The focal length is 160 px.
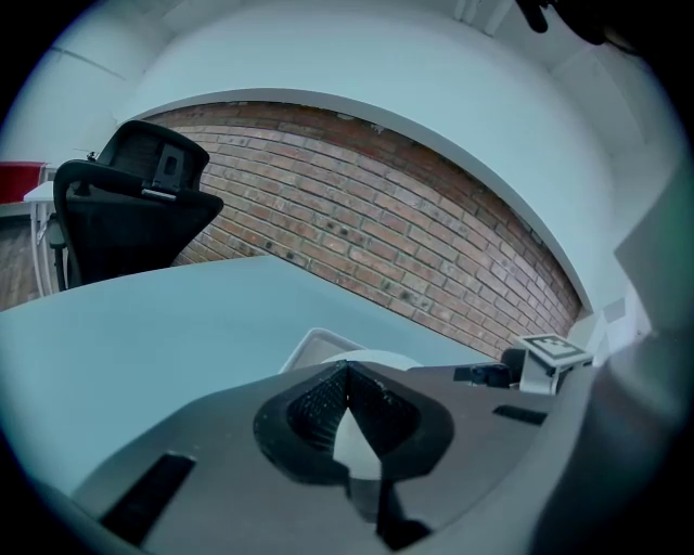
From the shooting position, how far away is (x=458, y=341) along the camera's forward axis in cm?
69.1

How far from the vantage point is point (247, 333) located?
0.735 ft

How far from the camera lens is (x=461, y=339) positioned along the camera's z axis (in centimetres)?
68.9

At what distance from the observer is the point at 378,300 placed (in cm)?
68.4

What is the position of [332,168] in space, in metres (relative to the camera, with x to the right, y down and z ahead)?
(-0.062, -0.459, 0.606)

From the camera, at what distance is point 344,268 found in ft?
2.20

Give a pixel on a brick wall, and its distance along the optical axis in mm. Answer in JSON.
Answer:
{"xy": [358, 228], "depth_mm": 640}

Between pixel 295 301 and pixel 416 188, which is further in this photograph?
pixel 416 188

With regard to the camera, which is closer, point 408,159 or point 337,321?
point 337,321

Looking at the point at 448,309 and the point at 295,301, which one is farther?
the point at 448,309

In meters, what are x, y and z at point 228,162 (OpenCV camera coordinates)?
(-0.613, -0.602, 0.627)

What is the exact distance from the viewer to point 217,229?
689 mm

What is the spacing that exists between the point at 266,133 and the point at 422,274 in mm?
989

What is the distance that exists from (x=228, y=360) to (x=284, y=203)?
0.65m

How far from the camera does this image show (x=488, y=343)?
685 mm

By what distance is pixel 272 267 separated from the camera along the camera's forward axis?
1.826 ft

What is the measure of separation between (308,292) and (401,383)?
443mm

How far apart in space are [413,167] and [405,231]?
0.28m
